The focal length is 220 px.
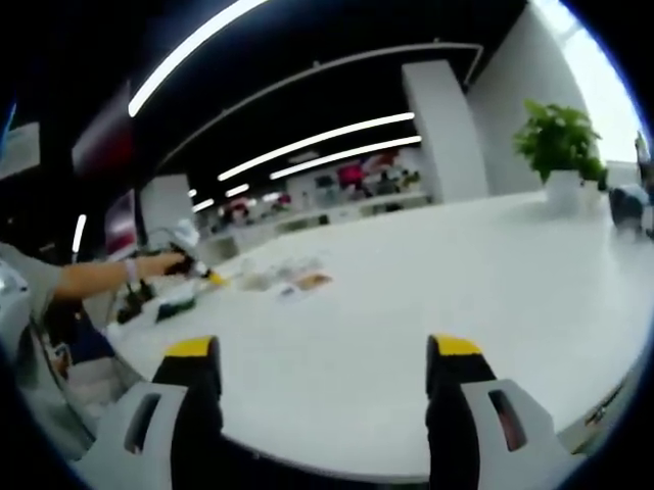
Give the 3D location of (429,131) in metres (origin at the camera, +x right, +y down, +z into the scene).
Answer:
(1.359, -1.472, 2.296)

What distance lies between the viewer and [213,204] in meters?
5.22

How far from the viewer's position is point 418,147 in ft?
15.62

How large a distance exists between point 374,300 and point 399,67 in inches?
136.23

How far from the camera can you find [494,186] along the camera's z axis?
9.178 feet

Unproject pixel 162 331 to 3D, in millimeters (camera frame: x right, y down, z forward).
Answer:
(-331, 178, 327)

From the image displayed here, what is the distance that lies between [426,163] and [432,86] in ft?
3.94

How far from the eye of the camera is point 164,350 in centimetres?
25.7

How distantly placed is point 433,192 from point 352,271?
9.568 feet

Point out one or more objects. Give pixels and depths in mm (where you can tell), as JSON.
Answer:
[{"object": "plant", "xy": [557, 143]}, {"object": "table", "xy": [429, 296], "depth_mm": 272}]

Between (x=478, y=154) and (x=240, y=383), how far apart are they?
317.6 cm

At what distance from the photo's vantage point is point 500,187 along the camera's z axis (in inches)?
106.07

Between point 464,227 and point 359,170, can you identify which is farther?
point 359,170

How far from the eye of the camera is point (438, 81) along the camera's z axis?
1.99 meters

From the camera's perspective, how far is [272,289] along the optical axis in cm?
45.4

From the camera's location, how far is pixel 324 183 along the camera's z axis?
18.291 ft

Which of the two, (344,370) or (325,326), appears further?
(325,326)

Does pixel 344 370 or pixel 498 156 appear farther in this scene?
pixel 498 156
